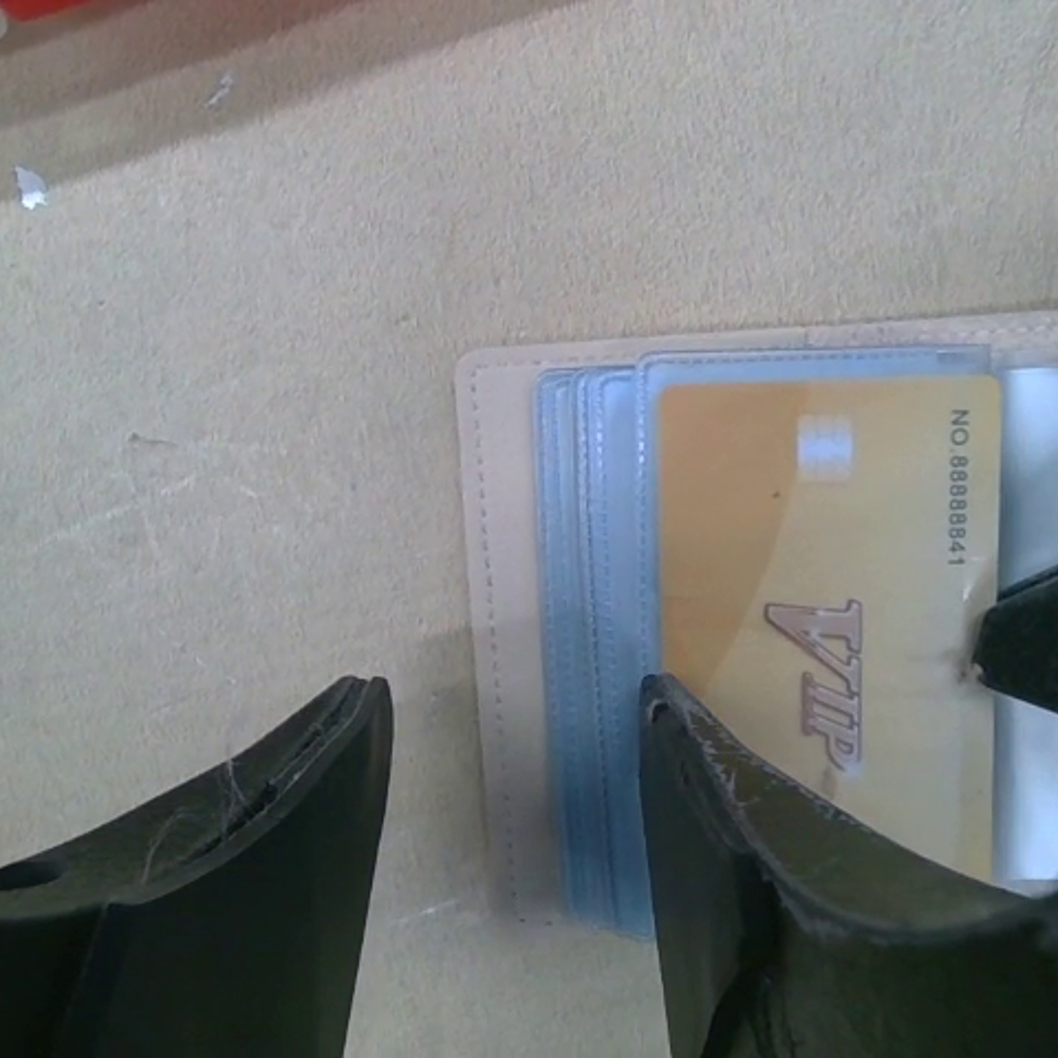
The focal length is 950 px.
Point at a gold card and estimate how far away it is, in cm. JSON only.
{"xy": [829, 479], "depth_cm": 14.9}
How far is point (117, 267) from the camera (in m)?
0.16
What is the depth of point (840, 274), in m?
0.16
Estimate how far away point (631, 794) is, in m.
0.16
